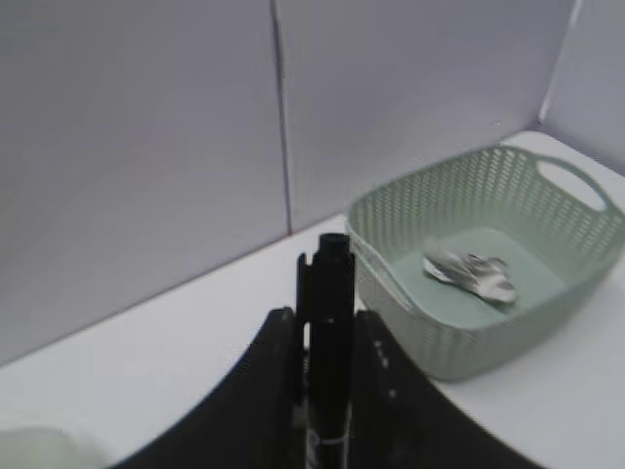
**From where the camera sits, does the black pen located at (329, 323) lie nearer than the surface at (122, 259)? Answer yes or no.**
yes

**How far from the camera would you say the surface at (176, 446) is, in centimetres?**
6.6 centimetres

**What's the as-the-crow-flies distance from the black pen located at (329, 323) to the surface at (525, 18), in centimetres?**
52.9 centimetres

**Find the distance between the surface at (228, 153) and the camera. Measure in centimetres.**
40.5 centimetres

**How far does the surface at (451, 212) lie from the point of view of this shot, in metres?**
0.498 metres

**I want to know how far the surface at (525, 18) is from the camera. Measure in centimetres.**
52.2 centimetres

